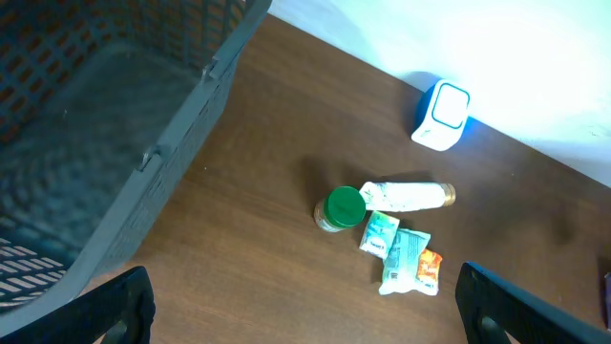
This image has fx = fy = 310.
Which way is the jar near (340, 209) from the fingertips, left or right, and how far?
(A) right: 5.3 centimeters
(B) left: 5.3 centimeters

(A)

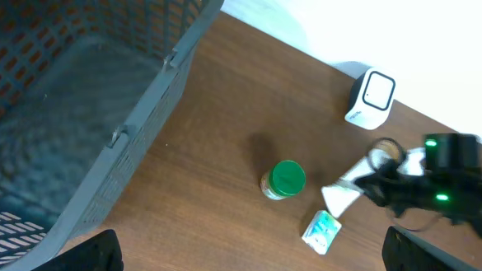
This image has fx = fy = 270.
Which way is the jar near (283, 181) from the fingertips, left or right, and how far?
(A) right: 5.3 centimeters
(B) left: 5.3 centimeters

(A)

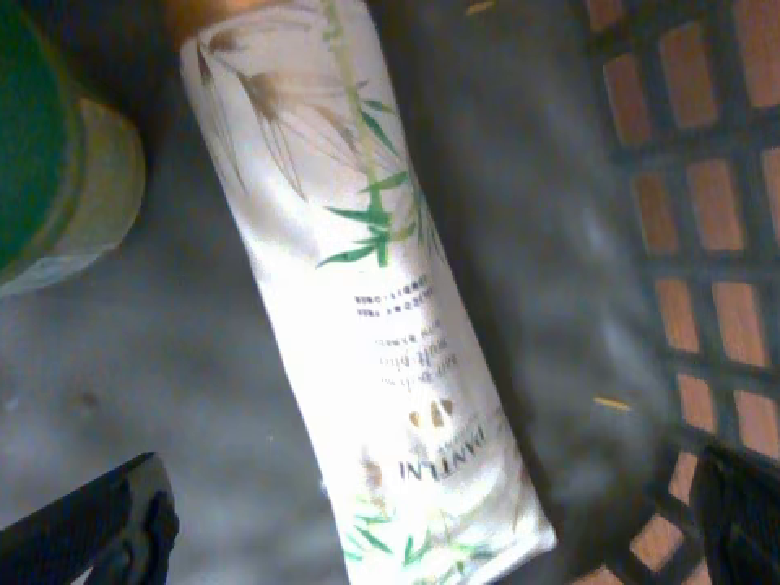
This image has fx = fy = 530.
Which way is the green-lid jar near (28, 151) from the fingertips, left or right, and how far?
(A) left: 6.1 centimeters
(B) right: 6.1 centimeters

(A)

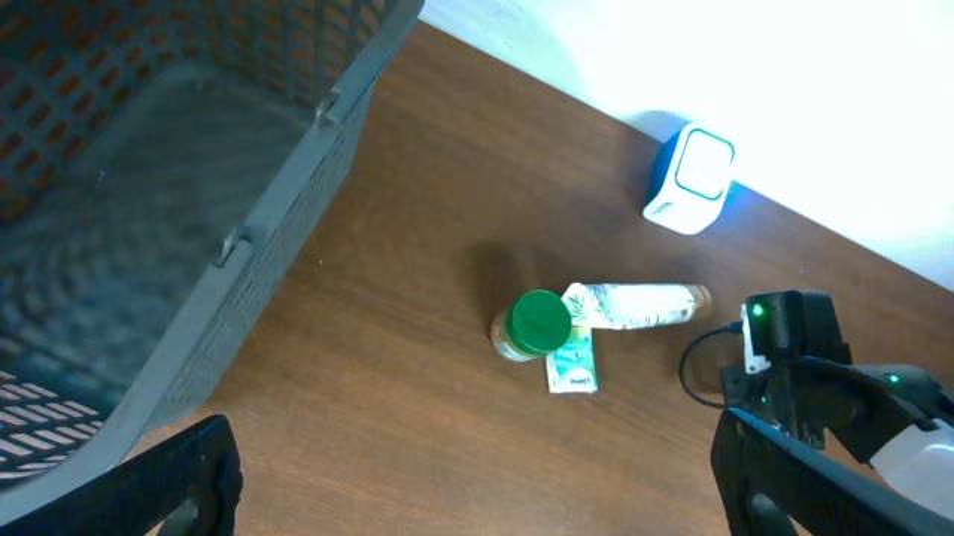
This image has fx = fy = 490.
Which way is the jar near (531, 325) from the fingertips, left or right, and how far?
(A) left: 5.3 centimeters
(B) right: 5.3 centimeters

(B)

